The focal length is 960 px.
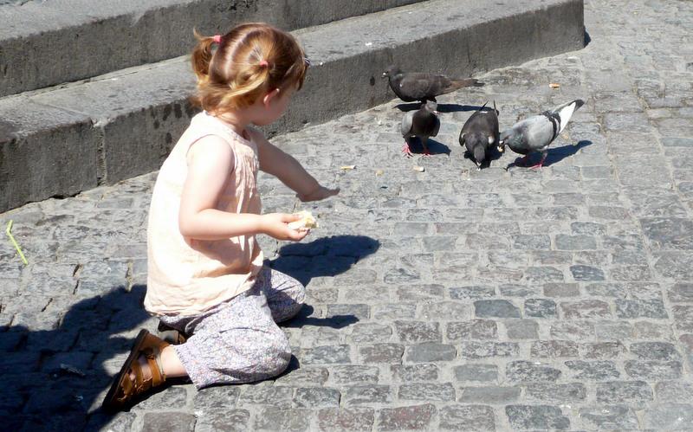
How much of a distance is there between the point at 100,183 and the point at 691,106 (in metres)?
4.24

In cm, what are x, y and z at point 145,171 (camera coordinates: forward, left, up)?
(600, 125, 28)

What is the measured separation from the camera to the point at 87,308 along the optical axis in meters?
4.50

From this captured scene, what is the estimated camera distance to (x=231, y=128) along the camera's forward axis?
13.2 feet

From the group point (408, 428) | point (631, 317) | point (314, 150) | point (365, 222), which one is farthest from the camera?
point (314, 150)

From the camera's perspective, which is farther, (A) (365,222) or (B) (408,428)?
(A) (365,222)

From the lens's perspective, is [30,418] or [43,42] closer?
[30,418]

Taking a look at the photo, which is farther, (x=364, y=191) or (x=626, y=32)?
(x=626, y=32)

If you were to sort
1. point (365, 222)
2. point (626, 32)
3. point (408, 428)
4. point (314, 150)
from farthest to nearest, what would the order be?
1. point (626, 32)
2. point (314, 150)
3. point (365, 222)
4. point (408, 428)

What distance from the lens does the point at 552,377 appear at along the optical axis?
12.8 ft

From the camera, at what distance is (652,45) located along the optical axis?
8531 mm

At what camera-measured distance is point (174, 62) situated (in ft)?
22.0

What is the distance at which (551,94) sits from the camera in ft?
24.2

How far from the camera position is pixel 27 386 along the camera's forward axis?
389 cm

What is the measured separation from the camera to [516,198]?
570 cm

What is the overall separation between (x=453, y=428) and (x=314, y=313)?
43.1 inches

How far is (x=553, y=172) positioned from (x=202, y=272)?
9.40ft

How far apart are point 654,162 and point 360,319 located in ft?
8.55

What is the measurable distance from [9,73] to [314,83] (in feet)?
6.70

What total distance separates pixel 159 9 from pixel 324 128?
4.55 feet

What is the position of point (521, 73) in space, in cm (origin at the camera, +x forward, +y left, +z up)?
(790, -144, 117)

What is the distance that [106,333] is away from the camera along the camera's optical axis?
170 inches

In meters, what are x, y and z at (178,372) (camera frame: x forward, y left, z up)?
(3.88, 0.68, -0.63)
